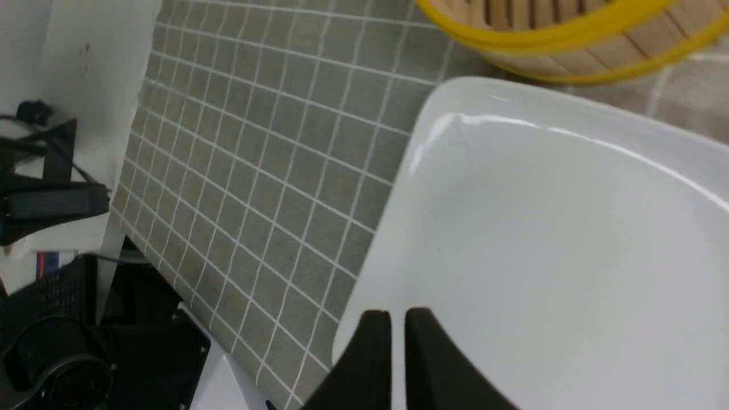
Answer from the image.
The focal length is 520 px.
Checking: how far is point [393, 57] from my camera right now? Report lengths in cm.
Roughly 42.3 cm.

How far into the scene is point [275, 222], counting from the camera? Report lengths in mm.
Roughly 510 mm.

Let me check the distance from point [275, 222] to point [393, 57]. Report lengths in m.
Roughly 0.197 m.

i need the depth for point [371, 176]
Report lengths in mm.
Roughly 423 mm.

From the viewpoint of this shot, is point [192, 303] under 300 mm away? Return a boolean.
False

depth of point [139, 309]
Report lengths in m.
Roughly 0.725 m.

